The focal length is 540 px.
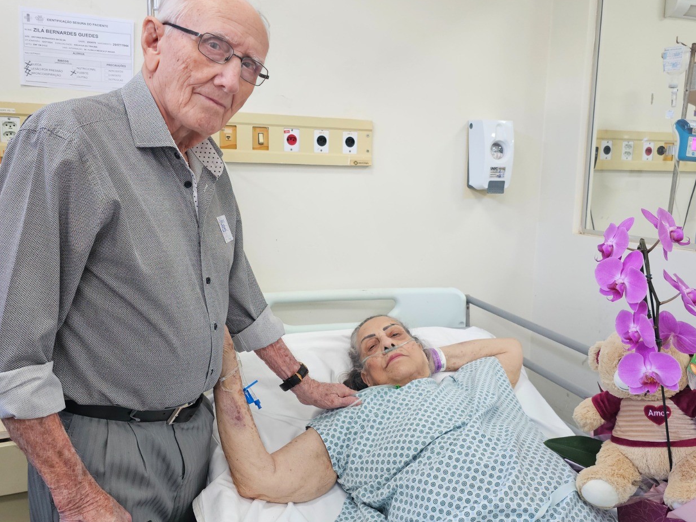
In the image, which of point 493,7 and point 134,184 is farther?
point 493,7

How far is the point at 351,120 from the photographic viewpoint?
7.24 feet

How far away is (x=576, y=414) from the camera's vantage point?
1275 millimetres

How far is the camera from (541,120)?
2.53 m

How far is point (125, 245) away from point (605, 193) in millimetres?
1994

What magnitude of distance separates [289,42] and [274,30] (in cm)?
7

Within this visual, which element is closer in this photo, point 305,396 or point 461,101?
point 305,396

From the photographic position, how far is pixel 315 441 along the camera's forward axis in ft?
4.83

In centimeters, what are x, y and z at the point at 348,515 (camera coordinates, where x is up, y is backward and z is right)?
(-64, -133, 0)

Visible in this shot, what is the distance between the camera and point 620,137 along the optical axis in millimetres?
2258

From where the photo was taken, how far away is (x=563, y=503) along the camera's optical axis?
1202 mm

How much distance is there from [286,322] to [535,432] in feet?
3.64

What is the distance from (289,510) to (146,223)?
0.80 m

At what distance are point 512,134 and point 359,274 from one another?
903mm

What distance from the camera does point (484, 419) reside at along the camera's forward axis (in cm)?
148

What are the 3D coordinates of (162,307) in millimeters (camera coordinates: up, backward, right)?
(-98, -1114, -386)

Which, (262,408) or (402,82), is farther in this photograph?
(402,82)

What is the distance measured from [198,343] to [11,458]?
2.95 ft

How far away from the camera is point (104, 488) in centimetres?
114

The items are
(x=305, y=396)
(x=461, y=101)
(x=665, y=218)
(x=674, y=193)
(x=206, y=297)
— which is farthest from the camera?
(x=461, y=101)

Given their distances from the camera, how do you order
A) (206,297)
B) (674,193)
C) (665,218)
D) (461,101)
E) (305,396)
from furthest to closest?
(461,101) > (674,193) > (305,396) > (206,297) > (665,218)

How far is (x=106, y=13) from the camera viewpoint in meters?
1.87

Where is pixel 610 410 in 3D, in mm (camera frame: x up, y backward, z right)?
(-346, -1238, 605)
